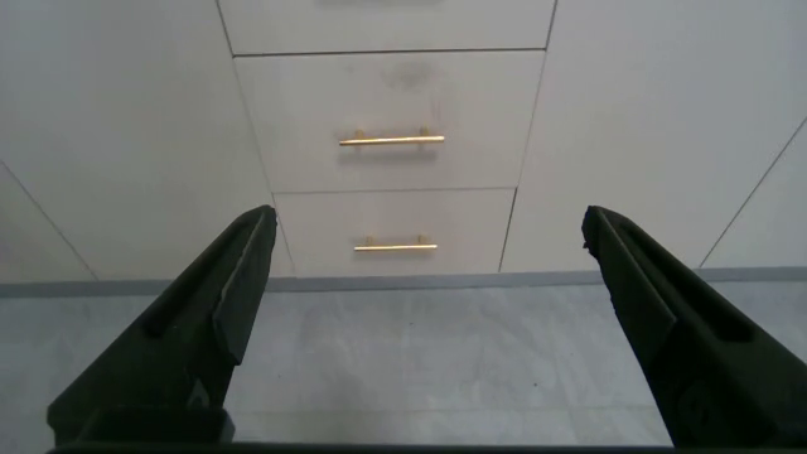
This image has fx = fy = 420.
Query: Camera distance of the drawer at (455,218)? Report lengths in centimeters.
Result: 66.4
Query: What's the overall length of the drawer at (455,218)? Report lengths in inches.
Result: 14.1
